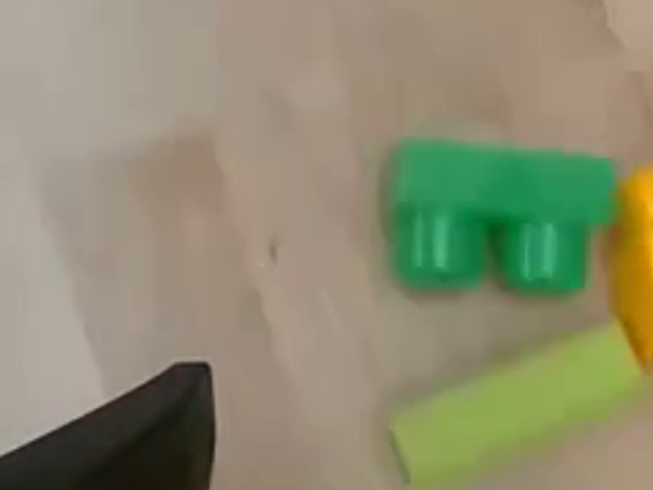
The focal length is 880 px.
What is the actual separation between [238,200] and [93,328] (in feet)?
0.17

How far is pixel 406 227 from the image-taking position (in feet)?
0.82

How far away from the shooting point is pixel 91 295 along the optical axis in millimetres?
250

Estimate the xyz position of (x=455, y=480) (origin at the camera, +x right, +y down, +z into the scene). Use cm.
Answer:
(3.8, 6.8, 25.1)

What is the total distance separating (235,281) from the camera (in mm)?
257

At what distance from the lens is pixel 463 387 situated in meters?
0.24

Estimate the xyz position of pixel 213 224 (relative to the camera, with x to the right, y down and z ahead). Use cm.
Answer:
(-3.1, -0.6, 25.9)

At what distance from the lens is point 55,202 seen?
0.835 ft

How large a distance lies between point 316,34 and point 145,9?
51mm

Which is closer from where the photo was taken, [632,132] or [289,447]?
[289,447]

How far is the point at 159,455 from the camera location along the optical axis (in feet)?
0.29

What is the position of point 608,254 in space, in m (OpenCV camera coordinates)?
(0.089, 0.003, 0.269)

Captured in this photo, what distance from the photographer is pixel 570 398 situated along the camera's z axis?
237 millimetres

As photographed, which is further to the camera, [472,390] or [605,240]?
[605,240]

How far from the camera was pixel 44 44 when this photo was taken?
0.26 m

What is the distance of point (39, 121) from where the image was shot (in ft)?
0.85

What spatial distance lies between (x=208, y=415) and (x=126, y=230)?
0.528 feet

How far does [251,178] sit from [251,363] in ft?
0.18

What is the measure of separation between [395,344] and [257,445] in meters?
0.05

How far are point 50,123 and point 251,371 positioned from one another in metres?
0.09

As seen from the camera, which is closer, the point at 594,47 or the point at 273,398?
the point at 273,398
